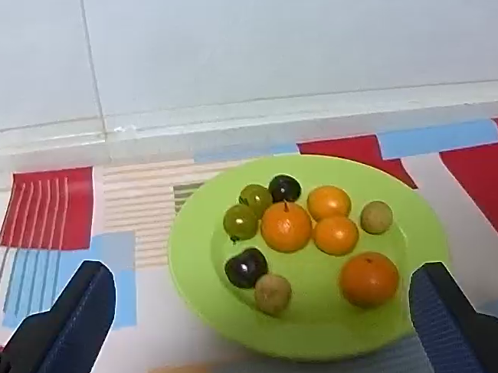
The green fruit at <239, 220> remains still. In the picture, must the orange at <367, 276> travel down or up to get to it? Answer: up
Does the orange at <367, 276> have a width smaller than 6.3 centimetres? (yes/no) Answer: Yes.
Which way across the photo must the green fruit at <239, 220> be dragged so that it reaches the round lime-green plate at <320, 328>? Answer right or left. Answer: right
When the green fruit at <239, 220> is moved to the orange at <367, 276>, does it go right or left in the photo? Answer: right
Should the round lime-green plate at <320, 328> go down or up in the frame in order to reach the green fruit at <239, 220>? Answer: up
